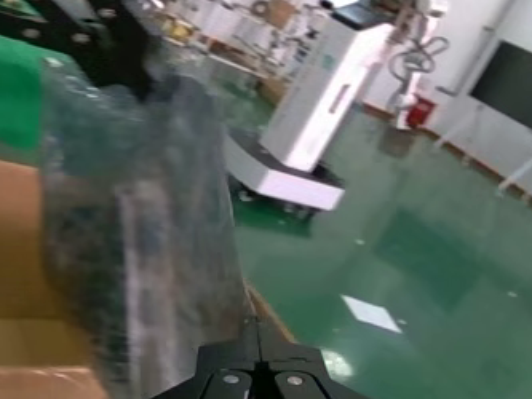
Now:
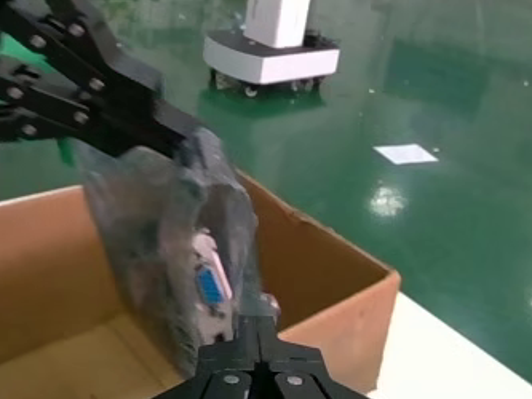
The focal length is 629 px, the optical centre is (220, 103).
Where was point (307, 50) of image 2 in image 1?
[313, 178]
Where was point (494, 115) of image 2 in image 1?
[470, 313]
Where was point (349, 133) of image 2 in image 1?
[323, 272]
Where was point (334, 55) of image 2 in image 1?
[337, 194]
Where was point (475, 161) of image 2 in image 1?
[436, 350]
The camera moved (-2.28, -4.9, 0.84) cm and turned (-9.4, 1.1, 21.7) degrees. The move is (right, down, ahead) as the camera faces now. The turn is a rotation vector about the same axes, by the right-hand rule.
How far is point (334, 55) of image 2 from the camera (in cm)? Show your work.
Match in image 1: (337, 194)
Lens distortion: small
Corrected for the turn = (337, 194) rotated by (9.4, -1.1, -21.7) degrees = (330, 46)
Disparity in y = 46 − 55 = -9 px, too small to triangulate
Estimated depth ≈ 347.5 cm
